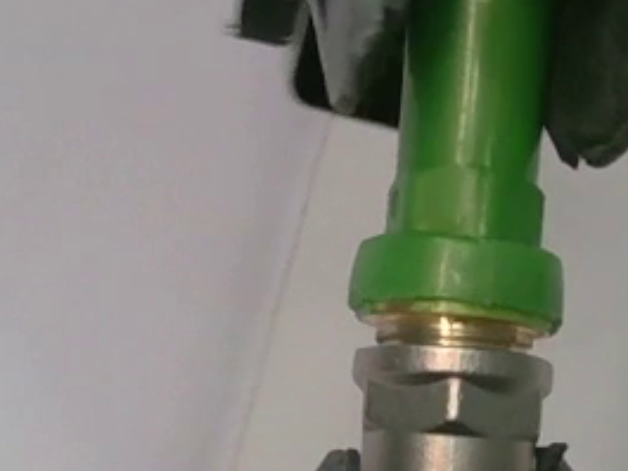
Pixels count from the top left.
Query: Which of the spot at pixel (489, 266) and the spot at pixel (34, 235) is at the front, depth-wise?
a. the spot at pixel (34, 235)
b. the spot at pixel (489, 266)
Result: b. the spot at pixel (489, 266)
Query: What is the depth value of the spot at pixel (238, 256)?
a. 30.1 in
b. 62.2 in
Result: a. 30.1 in
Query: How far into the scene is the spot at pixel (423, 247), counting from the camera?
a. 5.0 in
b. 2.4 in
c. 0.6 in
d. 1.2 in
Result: a. 5.0 in
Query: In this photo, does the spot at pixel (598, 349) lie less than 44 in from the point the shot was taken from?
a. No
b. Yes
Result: b. Yes
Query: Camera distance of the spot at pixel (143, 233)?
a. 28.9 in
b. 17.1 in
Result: a. 28.9 in
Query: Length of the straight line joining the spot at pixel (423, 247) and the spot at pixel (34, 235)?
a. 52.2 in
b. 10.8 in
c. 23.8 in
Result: c. 23.8 in
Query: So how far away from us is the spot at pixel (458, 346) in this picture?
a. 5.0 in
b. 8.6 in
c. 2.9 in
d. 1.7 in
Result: a. 5.0 in
